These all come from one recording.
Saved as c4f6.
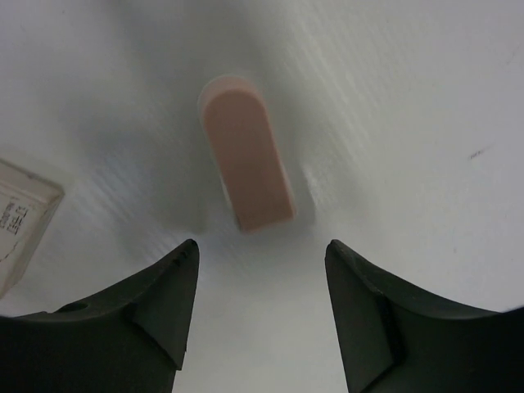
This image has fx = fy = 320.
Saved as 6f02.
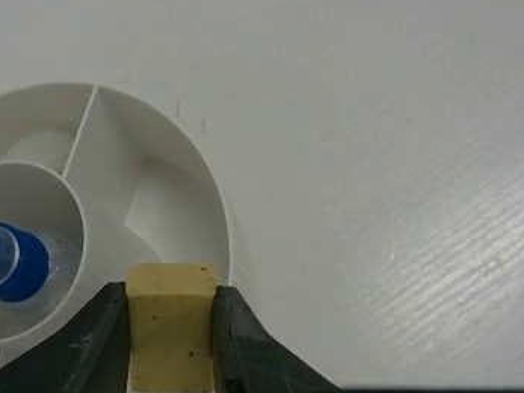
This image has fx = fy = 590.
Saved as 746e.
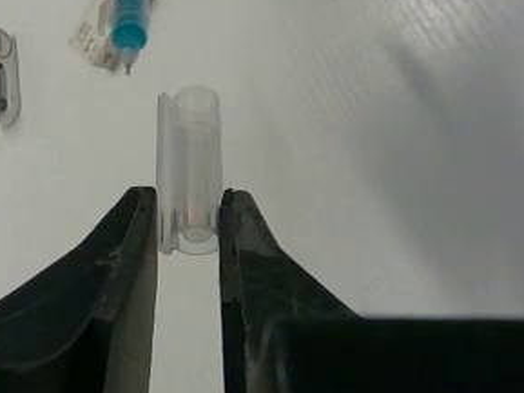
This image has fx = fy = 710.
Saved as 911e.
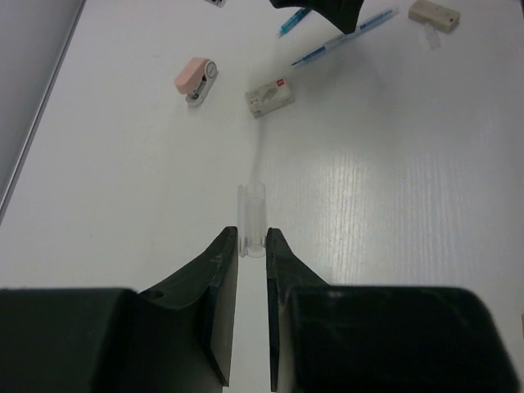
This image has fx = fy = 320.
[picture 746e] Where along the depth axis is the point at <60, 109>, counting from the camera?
About 44 cm.
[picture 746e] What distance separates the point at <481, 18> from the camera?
30 cm from the camera.
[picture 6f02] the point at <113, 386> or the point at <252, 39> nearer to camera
The point at <113, 386> is nearer the lens.
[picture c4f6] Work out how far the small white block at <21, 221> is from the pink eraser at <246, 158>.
Just about 10 cm.
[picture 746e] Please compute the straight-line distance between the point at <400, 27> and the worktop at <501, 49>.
Around 5 cm.
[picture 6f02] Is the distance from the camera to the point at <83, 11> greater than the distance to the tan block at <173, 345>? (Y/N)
Y.
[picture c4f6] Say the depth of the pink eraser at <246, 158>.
The pink eraser at <246, 158> sits about 11 cm away.
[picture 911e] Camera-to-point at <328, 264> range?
The point at <328, 264> sits about 31 cm away.
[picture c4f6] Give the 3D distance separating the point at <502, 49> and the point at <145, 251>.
About 19 cm, straight-line.
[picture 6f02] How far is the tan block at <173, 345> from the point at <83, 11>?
Around 27 cm.
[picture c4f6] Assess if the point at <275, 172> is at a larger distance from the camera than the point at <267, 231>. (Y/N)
N.
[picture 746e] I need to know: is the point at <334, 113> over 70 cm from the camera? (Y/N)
N.
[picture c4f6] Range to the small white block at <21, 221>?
About 13 cm from the camera.
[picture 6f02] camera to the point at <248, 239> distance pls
It's roughly 29 cm from the lens.
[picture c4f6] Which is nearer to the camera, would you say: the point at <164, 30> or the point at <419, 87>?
The point at <164, 30> is closest.
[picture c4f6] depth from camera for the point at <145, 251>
16 cm.
